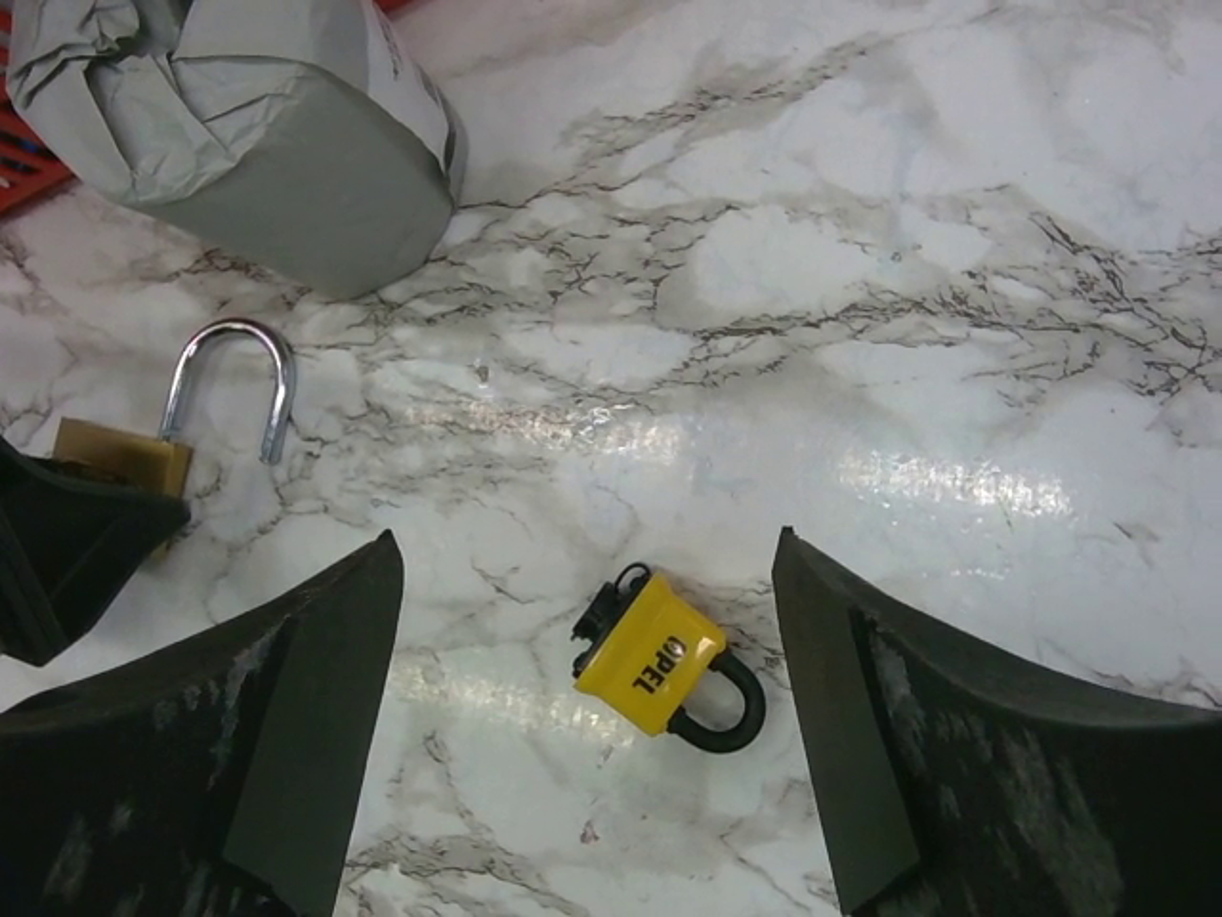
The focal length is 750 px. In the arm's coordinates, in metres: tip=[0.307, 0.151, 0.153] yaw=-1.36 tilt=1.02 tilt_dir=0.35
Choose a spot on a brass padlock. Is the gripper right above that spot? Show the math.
Brass padlock: pixel (149, 463)
Spot straight below the gripper: (682, 562)
Error right in the image: about -0.227 m
Error up in the image: about 0.046 m
Image right, in the arm's axes = (cos(yaw), sin(yaw)) = (cos(-1.36), sin(-1.36)) = (0.209, -0.978)
Image up, in the arm's axes = (-sin(yaw), cos(yaw)) = (0.978, 0.209)
Move = error right * image right + error up * image up = -0.227 * (0.209, -0.978) + 0.046 * (0.978, 0.209) = (-0.002, 0.232) m
Target = tip + move = (0.307, 0.151) + (-0.002, 0.232) = (0.305, 0.383) m
Distance to move = sqrt((-0.002)^2 + 0.232^2) = 0.232 m
Lined up (within 0.02 m)? 0.232 >= 0.02, so no
